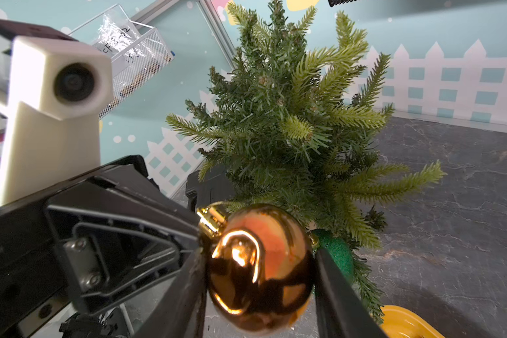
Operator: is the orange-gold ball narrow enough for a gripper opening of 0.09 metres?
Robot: yes
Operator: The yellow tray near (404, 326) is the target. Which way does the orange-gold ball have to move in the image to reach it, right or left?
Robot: right
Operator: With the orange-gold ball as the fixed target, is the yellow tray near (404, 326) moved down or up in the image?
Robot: up
